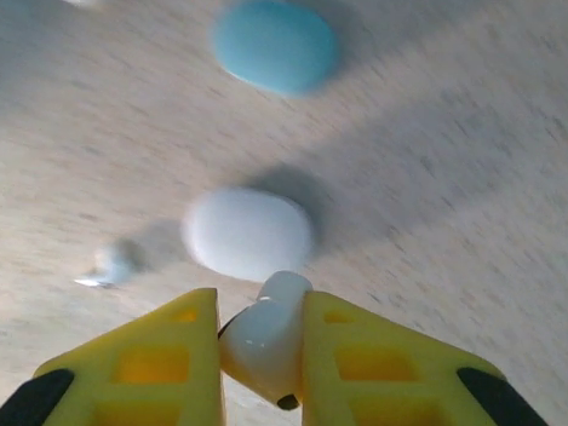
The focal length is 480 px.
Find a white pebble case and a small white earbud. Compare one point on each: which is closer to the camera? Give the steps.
White pebble case: at (247, 232), depth ≈ 21.3 cm
Small white earbud: at (267, 332), depth ≈ 8.1 cm
Depths: 8.1 < 21.3
Closer to the camera: small white earbud
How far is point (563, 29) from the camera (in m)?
0.210
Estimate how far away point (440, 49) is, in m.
0.223
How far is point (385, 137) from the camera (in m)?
0.227
